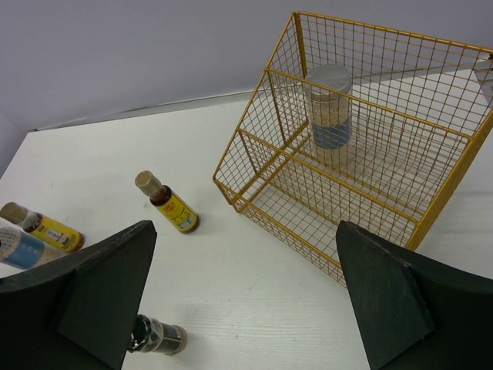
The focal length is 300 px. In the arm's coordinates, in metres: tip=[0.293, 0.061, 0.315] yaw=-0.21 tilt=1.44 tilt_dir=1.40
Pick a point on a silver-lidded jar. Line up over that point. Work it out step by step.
Silver-lidded jar: pixel (327, 107)
Going straight down, the gripper lands at: (311, 325)
Gap right in the picture ≈ 0.064 m
Gap up in the picture ≈ 0.227 m
Picture right, in the arm's axes = (cos(yaw), sin(yaw)) = (cos(-0.21), sin(-0.21)) = (0.978, -0.208)
Picture up, in the arm's axes = (-sin(yaw), cos(yaw)) = (0.208, 0.978)
Move = gap right × picture right + gap up × picture up = 0.064 × (0.978, -0.208) + 0.227 × (0.208, 0.978) = (0.110, 0.209) m
Target = tip + move = (0.293, 0.061) + (0.110, 0.209) = (0.403, 0.270) m
Distance to move = √(0.110² + 0.209²) = 0.236 m
Already lined up (within 0.02 m)? 0.236 ≥ 0.02, so no
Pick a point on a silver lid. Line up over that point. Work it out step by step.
Silver lid: pixel (333, 76)
Going straight down, the gripper lands at: (311, 325)
Gap right in the picture ≈ 0.077 m
Gap up in the picture ≈ 0.255 m
Picture right, in the arm's axes = (cos(yaw), sin(yaw)) = (cos(-0.21), sin(-0.21)) = (0.978, -0.208)
Picture up, in the arm's axes = (-sin(yaw), cos(yaw)) = (0.208, 0.978)
Move = gap right × picture right + gap up × picture up = 0.077 × (0.978, -0.208) + 0.255 × (0.208, 0.978) = (0.128, 0.233) m
Target = tip + move = (0.293, 0.061) + (0.128, 0.233) = (0.421, 0.294) m
Distance to move = √(0.128² + 0.233²) = 0.266 m
Already lined up (within 0.02 m)? 0.266 ≥ 0.02, so no
